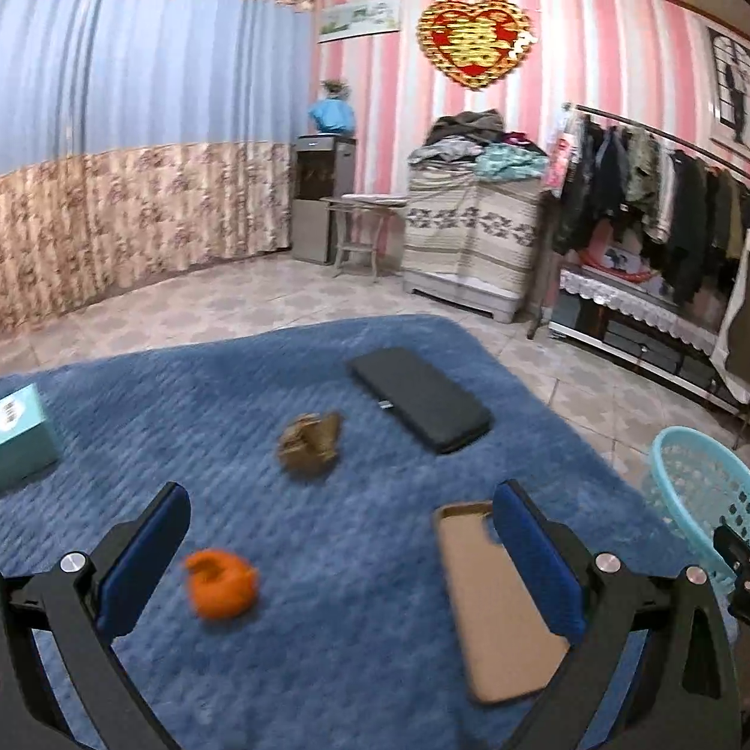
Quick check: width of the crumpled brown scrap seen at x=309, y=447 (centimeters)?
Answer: about 4.6 cm
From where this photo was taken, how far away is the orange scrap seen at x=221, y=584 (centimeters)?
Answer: about 17.3 cm
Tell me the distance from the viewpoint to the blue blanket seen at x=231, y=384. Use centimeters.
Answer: about 37.5 cm
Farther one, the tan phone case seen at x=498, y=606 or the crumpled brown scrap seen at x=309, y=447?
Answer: the crumpled brown scrap
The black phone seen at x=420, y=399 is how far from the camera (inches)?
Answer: about 14.0 in
